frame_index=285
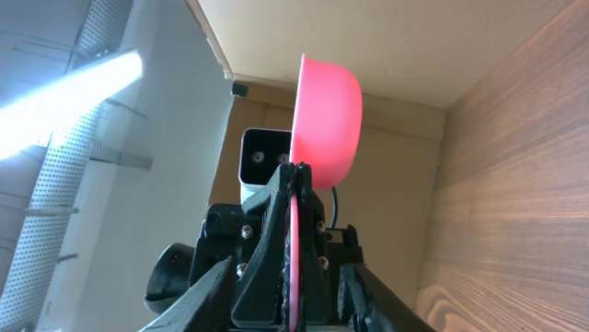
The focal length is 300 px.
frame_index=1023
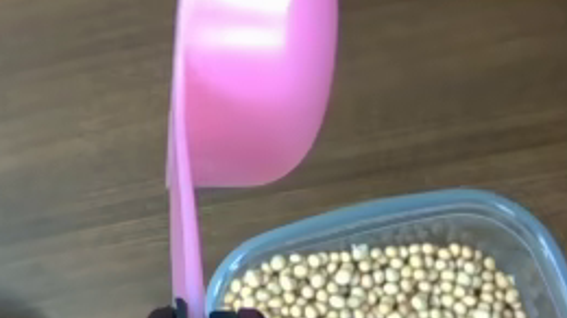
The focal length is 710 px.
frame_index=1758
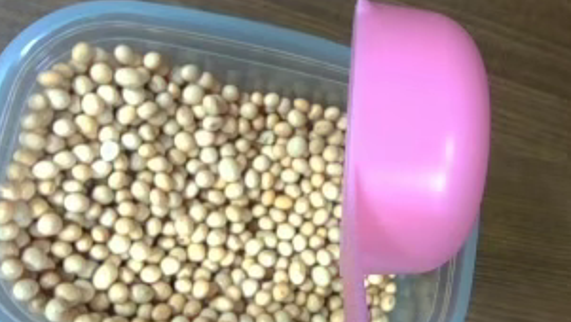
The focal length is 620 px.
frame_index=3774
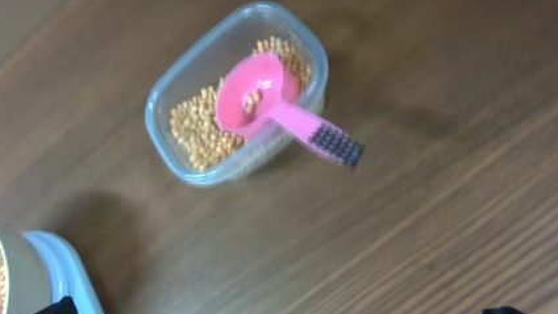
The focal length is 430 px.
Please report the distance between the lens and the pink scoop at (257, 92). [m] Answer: 0.39 metres
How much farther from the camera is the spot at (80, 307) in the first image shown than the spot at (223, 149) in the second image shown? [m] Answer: 2.10 metres
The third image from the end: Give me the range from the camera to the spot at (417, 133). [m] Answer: 0.43 metres
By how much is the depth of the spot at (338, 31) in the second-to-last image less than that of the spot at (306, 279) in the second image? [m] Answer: 0.05 metres
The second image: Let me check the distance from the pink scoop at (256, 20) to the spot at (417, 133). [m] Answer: 0.33 metres
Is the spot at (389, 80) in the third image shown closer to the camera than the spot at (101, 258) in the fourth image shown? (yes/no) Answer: yes
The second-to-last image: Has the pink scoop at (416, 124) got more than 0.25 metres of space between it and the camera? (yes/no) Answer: no
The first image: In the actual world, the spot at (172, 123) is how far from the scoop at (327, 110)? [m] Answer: 2.36 metres
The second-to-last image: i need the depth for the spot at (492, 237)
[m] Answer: 0.28 metres
